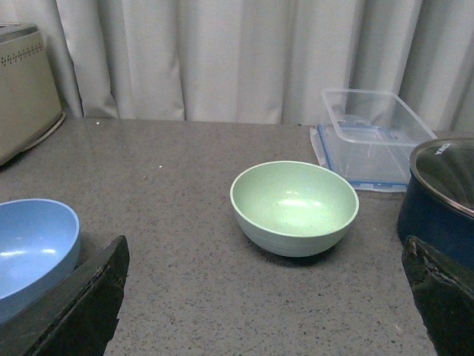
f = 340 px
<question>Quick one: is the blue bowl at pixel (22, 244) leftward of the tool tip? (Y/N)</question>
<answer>Y</answer>
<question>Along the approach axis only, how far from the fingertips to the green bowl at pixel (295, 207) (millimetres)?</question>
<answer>around 259 mm</answer>
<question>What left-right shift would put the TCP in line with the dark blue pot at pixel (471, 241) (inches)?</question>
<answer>right by 8.0 in</answer>
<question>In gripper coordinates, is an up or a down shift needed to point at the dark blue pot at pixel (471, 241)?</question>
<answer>down</answer>
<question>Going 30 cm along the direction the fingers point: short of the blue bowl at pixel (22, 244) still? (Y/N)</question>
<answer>N</answer>
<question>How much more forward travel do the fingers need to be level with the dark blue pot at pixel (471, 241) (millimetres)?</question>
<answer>around 146 mm</answer>
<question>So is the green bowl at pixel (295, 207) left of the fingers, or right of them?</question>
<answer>right</answer>
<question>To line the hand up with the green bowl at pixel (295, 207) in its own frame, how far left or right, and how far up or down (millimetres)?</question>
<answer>right by 70 mm, down by 178 mm</answer>
